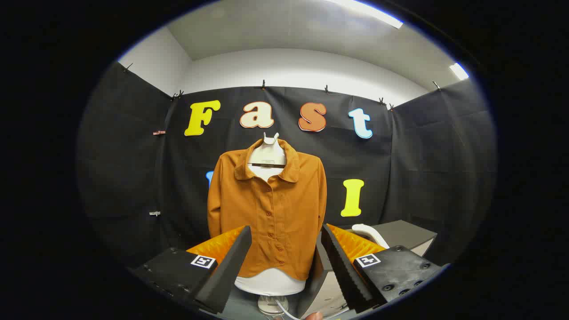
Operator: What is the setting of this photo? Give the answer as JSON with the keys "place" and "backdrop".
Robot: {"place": "indoor room", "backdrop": "black drapes with colourful letters"}
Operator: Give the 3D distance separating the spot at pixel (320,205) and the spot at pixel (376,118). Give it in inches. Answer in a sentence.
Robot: A string stretched from the spot at pixel (320,205) to the spot at pixel (376,118) would measure 38.8 inches.
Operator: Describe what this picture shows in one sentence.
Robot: A rust-orange button-up shirt hangs on a white torso form in front of black drapes decorated with colourful letters, with two gripper jaws reaching in from below.
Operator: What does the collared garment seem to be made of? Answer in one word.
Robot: Fabric
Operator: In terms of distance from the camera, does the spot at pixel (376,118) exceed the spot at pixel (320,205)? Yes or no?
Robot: Yes.
